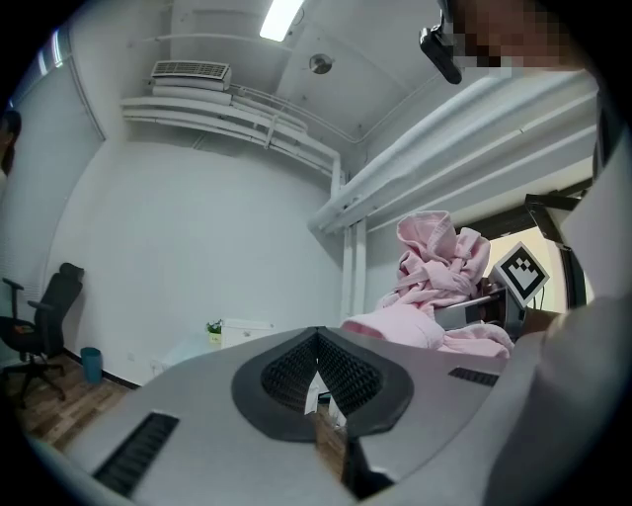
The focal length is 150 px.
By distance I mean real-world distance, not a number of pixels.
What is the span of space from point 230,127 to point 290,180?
811 mm

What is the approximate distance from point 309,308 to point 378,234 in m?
0.995

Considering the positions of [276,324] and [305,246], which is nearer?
[276,324]

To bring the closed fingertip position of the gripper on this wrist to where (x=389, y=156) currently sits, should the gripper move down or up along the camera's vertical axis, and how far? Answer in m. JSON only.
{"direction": "up", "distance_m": 0.663}

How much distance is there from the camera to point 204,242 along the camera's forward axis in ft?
3.471

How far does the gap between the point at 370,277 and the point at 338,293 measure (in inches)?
14.60

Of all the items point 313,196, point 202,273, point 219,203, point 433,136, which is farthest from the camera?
point 313,196

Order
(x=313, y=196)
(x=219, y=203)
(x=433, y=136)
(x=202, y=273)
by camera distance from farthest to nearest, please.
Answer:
(x=313, y=196)
(x=219, y=203)
(x=202, y=273)
(x=433, y=136)

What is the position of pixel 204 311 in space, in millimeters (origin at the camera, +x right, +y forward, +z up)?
(-862, 959, -455)

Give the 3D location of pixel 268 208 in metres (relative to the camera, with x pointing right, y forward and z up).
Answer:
(-0.457, 1.356, 0.433)

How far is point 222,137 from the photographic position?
1254mm

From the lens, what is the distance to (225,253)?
3.673ft

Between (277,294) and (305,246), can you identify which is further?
(305,246)

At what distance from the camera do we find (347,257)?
1414 millimetres

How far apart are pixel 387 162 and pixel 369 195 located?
0.898 feet

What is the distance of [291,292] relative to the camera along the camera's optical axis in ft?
4.281

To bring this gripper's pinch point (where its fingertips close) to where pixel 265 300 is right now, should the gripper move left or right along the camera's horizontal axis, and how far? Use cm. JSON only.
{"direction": "left", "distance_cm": 43.6}

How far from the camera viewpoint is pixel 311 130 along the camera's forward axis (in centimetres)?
139.1

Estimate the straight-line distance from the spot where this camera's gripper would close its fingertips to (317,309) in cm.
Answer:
136.0

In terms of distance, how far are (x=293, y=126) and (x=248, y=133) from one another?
44.2 centimetres

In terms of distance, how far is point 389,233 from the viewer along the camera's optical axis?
4.345ft

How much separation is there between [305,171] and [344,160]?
20.64 inches

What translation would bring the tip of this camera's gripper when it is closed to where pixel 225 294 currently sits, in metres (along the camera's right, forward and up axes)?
(-0.727, 0.951, -0.271)

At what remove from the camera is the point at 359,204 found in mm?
1151

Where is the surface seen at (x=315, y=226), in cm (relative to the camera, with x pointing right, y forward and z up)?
(-0.5, 152.8, 27.5)

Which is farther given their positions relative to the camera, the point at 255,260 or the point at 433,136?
the point at 255,260

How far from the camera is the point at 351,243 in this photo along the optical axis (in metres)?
1.410
